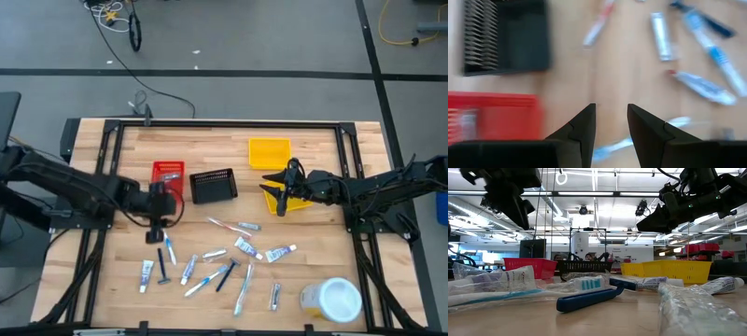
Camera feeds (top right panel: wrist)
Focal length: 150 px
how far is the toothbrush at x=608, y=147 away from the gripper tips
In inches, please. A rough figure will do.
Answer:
Something like 5 in.
